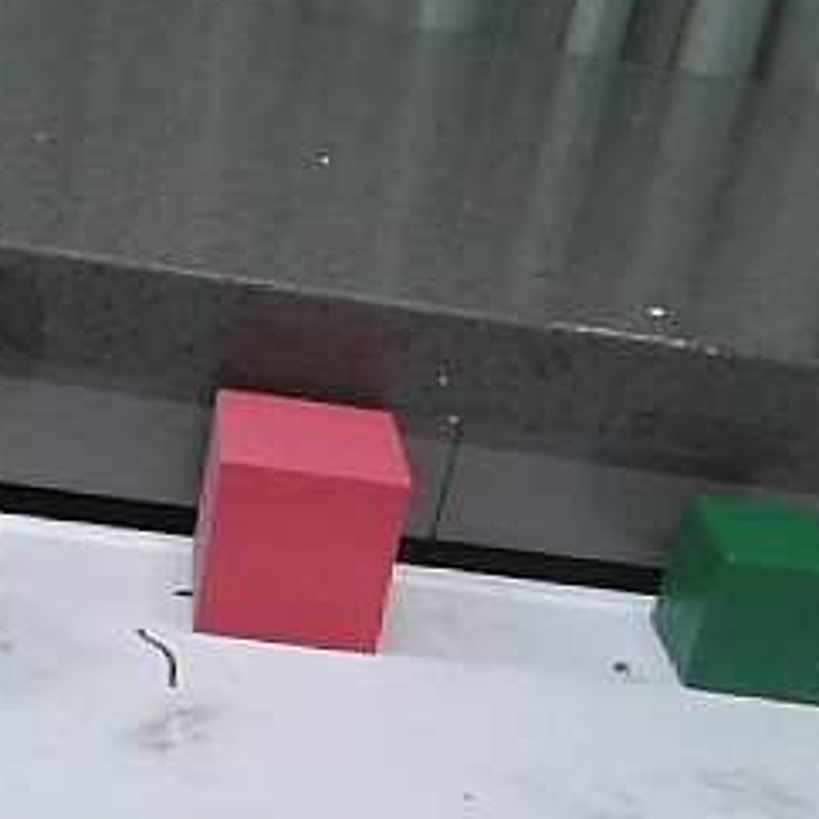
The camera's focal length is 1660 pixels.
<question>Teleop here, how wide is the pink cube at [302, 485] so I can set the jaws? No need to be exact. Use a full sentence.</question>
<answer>From the image, the width of the pink cube at [302, 485] is estimated at 6 centimetres.</answer>
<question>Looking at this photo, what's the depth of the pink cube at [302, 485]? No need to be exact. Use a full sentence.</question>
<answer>The pink cube at [302, 485] has a depth from the camera of 50 centimetres.</answer>
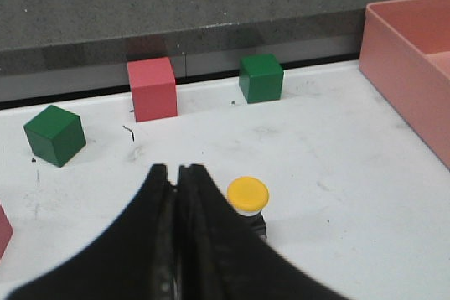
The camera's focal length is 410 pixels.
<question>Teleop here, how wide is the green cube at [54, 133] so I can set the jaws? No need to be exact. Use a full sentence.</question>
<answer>From the image, the width of the green cube at [54, 133] is estimated at 7 centimetres.</answer>
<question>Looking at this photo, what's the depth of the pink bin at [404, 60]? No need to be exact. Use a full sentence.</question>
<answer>The pink bin at [404, 60] has a depth from the camera of 52 centimetres.</answer>
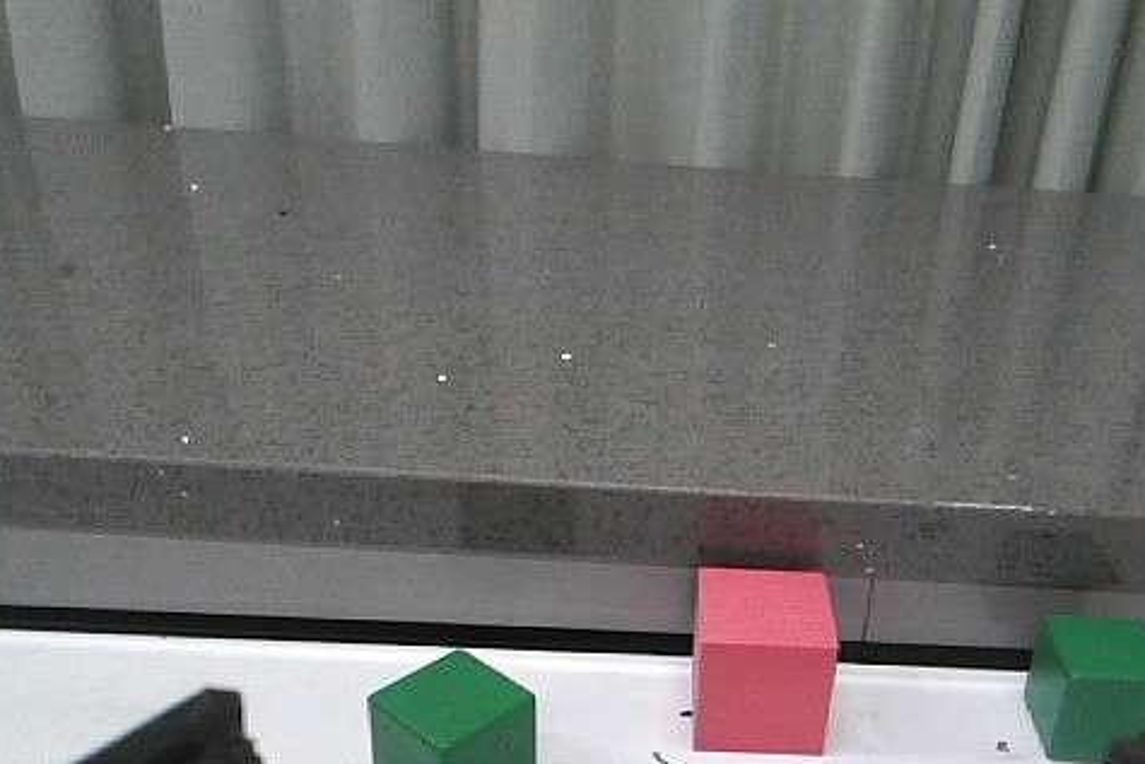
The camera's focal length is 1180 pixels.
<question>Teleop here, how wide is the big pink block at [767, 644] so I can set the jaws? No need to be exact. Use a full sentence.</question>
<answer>From the image, the width of the big pink block at [767, 644] is estimated at 6 centimetres.</answer>
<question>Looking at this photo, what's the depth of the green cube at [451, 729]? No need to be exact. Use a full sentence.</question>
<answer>The green cube at [451, 729] has a depth from the camera of 45 centimetres.</answer>
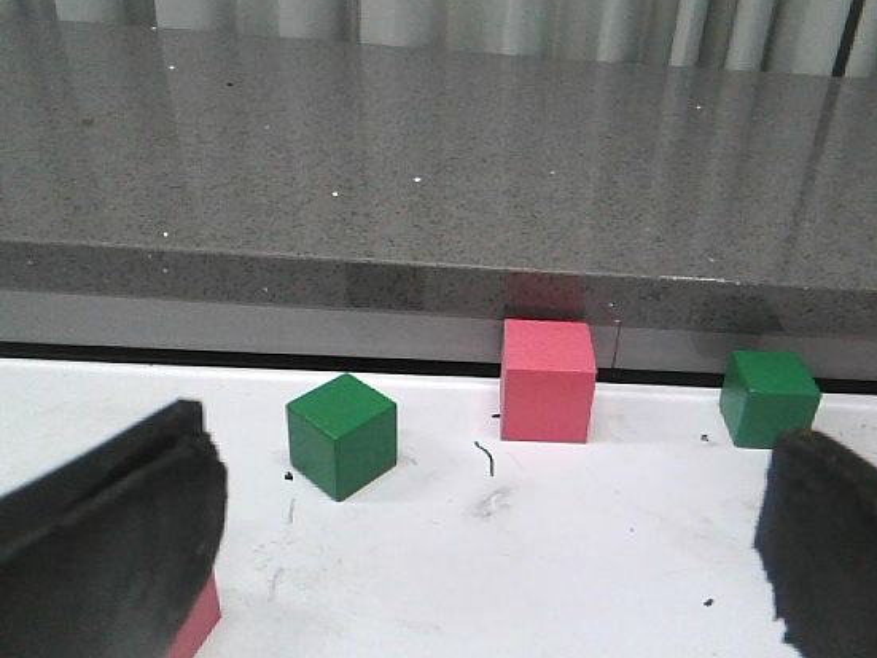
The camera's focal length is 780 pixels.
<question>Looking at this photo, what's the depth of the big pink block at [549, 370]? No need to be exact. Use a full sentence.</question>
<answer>The big pink block at [549, 370] has a depth from the camera of 50 centimetres.</answer>
